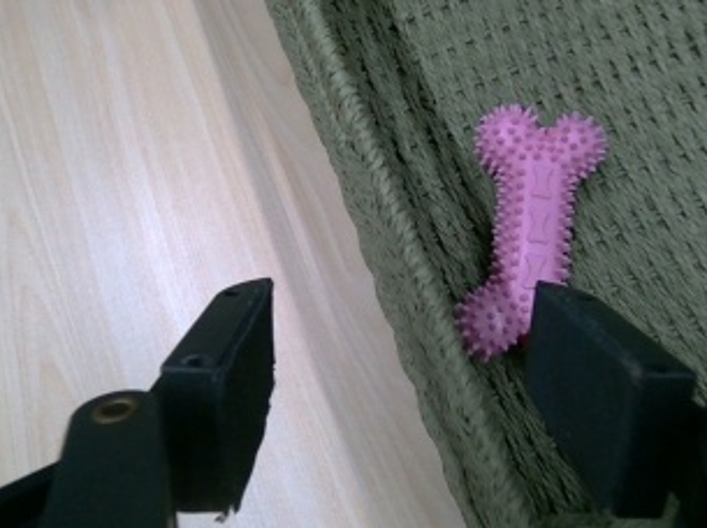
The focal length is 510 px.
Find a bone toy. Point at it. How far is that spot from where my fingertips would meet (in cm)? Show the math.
Where the fingertips would meet: pixel (391, 307), depth ≈ 11.2 cm
Bone toy: pixel (534, 244), depth ≈ 21.3 cm
Ahead = object depth - fingertip depth = 21.3 - 11.2 = 10.1 cm
Right of the fingertips ≈ 6.8 cm
Down from the fingertips ≈ -2.1 cm
Total distance = √(ahead² + right² + down²) = √(10.1² + 6.8² + (-2.1)²) = 12.4 cm
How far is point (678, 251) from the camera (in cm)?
23.6
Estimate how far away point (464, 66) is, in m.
0.266
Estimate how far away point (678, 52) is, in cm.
25.7
